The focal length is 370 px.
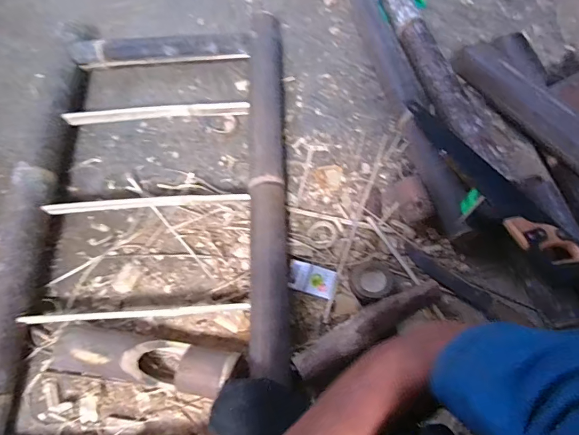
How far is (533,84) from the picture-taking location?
69.6cm

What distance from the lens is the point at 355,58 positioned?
0.94 metres

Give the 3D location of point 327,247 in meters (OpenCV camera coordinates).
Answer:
(0.078, 0.062, 0.744)

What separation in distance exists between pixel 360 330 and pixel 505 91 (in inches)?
21.27

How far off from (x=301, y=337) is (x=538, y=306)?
0.43 meters

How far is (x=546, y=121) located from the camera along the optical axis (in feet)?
2.16

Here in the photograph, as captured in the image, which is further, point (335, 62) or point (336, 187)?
point (335, 62)

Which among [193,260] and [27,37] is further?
[27,37]

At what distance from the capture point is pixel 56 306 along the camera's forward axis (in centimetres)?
73.7

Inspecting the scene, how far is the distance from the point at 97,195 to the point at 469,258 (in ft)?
2.57

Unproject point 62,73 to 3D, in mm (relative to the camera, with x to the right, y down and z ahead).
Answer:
(-498, -313, 886)

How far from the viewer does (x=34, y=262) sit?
724mm

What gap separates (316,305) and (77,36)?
2.801 ft

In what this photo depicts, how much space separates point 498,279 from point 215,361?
540 millimetres

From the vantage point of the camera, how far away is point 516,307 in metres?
0.65

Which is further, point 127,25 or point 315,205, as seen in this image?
point 127,25

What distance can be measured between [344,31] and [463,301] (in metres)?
0.72

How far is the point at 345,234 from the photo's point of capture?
0.75 metres

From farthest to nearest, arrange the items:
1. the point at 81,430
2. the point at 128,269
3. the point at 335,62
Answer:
the point at 335,62 > the point at 128,269 > the point at 81,430

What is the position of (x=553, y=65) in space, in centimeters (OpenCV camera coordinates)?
(64.4, -36.8, 88.8)

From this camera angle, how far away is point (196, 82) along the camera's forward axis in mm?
954

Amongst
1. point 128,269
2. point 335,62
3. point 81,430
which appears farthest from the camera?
point 335,62

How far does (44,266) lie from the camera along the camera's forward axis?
0.75m
